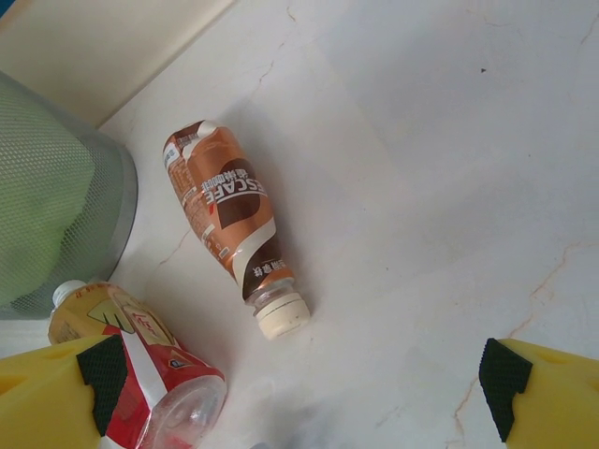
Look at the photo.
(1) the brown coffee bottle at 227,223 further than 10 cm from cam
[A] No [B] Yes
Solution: [B]
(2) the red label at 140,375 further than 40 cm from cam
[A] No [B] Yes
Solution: [A]
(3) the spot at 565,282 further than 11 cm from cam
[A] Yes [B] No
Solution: [A]
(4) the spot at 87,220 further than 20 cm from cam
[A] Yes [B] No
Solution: [A]
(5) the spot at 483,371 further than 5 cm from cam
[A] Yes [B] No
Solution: [A]
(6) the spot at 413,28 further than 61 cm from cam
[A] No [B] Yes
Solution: [A]
